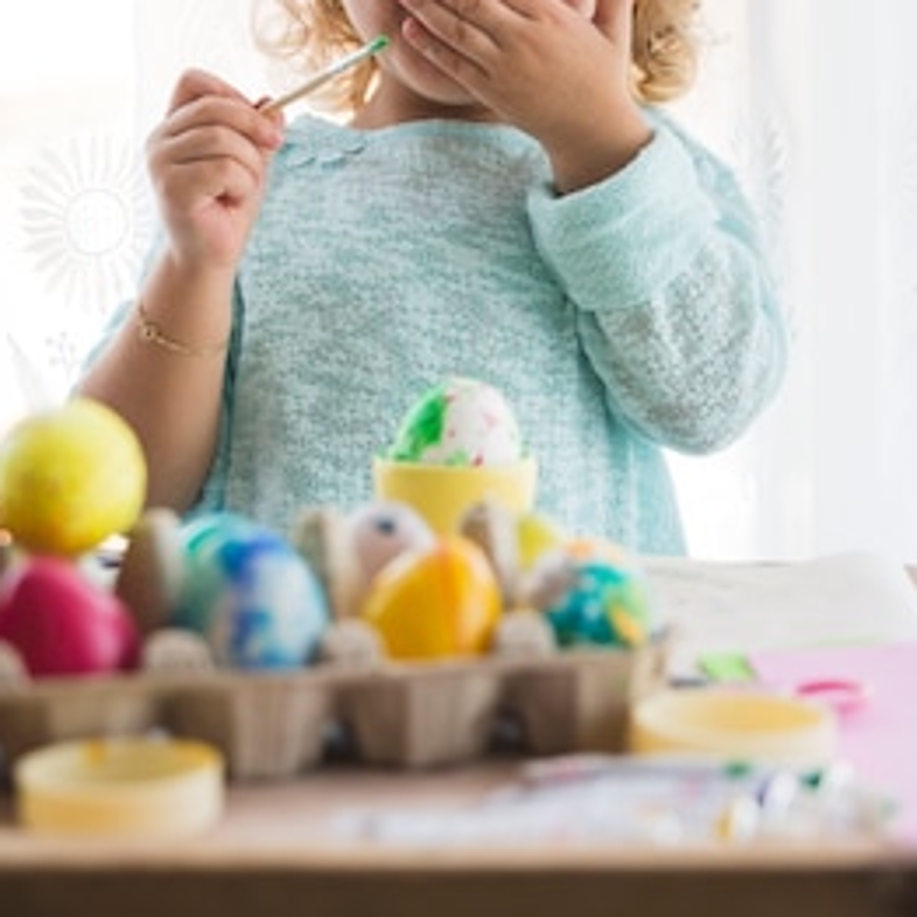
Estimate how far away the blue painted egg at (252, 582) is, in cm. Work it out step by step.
Edge pixels: (248, 519), (248, 671)
Real span ≈ 4.3 cm
Apparent span = 671 - 519 = 152 px
Focal length ≈ 2430 px
Depth = focal length * real span / apparent span = 2430 * 4.3 / 152 = 68.7 cm
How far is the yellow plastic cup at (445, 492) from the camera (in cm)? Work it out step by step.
Edge pixels: (374, 495), (535, 494)
Real span ≈ 5.7 cm
Apparent span = sqrt((535 - 374)^2 + (495 - 494)^2) = 161 px
Depth = focal length * real span / apparent span = 2430 * 5.7 / 161 = 86.0 cm
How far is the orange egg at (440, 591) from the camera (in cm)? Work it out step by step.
Edge pixels: (364, 607), (501, 607)
Real span ≈ 3.9 cm
Apparent span = 501 - 364 = 137 px
Depth = focal length * real span / apparent span = 2430 * 3.9 / 137 = 69.2 cm
